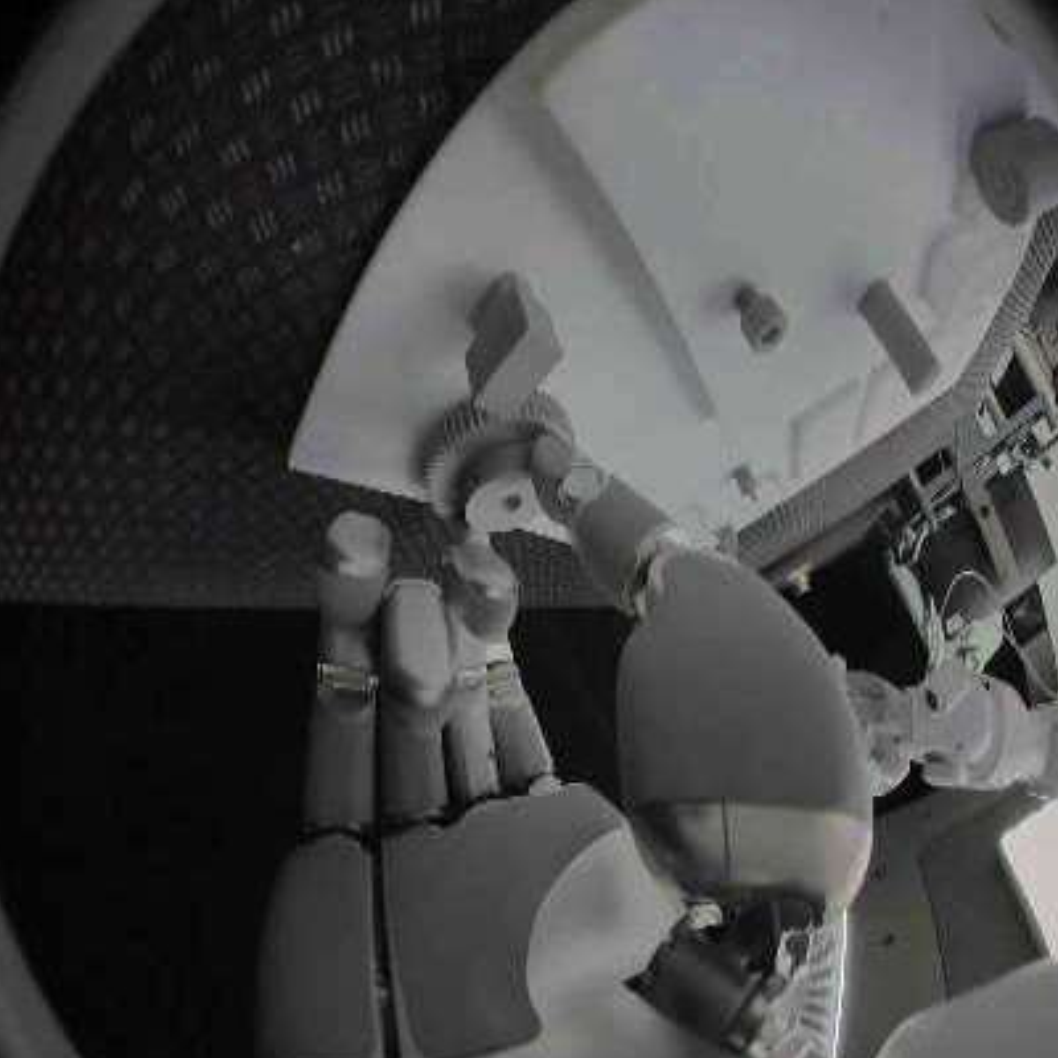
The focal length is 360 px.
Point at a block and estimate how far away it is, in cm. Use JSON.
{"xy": [517, 337], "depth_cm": 6.9}
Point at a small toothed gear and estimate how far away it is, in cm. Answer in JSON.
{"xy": [466, 443], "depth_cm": 11.1}
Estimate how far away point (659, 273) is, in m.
0.077
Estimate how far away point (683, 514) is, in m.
0.264
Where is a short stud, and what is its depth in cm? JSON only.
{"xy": [763, 316], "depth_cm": 8.0}
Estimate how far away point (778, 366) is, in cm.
12.6
